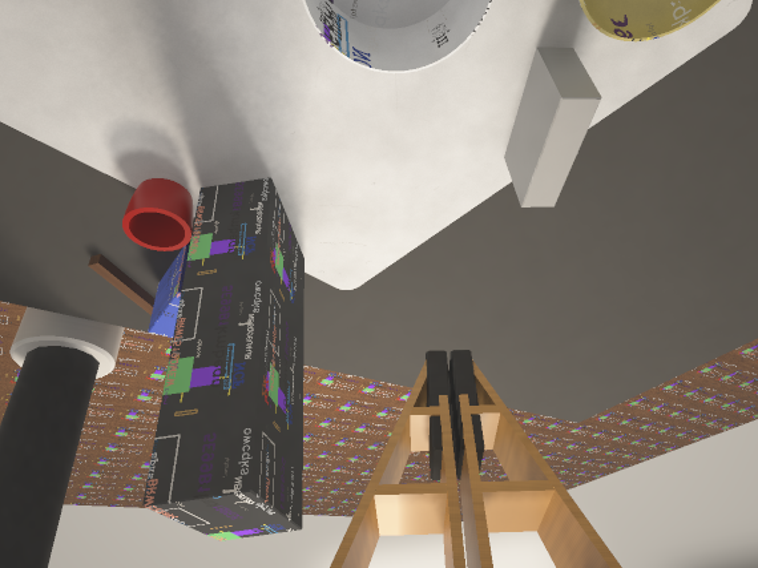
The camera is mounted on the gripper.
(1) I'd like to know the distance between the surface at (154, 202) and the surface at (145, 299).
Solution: around 15.3 centimetres
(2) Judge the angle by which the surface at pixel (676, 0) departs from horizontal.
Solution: around 45°
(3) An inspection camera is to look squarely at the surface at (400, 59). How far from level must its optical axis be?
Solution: around 2°
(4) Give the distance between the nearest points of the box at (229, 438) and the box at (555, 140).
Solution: around 17.4 centimetres
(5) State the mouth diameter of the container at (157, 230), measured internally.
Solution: around 3.6 centimetres
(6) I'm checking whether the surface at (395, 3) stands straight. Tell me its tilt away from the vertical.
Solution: around 90°
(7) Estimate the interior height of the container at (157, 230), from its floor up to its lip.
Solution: around 3.0 centimetres
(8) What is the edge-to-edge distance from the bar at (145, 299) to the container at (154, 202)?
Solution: around 7.3 centimetres
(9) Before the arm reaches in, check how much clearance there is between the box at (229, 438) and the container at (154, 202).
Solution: around 0.7 centimetres
